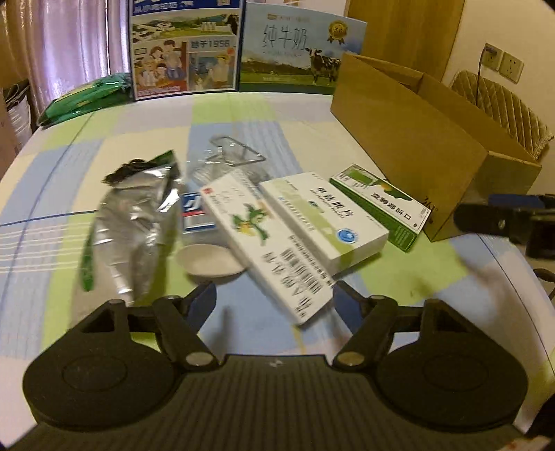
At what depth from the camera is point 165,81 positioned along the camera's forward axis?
0.42 metres

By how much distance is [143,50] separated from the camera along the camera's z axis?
0.36 meters

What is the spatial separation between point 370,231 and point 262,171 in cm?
14.2

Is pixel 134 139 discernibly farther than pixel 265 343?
Yes

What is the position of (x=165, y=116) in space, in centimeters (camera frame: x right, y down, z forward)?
(-18.7, -17.9, 38.7)

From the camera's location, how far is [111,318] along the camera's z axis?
78 millimetres

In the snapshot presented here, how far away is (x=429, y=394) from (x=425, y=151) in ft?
0.91

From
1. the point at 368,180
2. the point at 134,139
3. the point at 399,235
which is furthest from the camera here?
the point at 134,139

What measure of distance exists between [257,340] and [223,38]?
0.49m

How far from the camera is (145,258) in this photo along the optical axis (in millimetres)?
179

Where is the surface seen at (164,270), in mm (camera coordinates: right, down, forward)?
(-95, 41, 204)

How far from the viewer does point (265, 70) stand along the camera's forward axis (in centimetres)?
46.7

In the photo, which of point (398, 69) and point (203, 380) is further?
point (398, 69)

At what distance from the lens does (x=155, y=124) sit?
0.37m

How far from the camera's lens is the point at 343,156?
0.36 meters

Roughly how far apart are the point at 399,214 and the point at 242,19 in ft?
1.43

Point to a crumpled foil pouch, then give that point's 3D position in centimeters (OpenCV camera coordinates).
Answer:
(127,214), at (-12.6, -0.6, 19.5)

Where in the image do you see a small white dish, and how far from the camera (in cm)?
(209, 263), 20.2 cm

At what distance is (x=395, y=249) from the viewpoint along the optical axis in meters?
0.25
